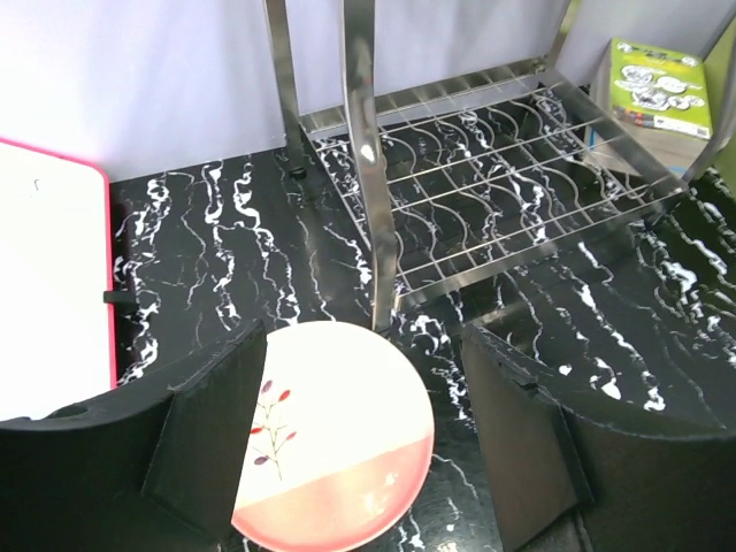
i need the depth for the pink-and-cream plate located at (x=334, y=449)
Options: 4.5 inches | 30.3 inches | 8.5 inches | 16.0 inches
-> 16.0 inches
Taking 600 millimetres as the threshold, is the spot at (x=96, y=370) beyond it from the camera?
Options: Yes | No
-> No
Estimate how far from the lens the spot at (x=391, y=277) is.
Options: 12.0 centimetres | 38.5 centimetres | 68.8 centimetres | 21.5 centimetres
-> 38.5 centimetres
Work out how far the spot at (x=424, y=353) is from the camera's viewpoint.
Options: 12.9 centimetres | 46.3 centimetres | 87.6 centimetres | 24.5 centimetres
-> 46.3 centimetres
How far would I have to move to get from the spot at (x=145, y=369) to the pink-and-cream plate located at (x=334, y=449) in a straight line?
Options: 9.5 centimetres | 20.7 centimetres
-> 20.7 centimetres
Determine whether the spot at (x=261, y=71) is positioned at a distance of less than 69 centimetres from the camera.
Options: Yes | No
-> Yes
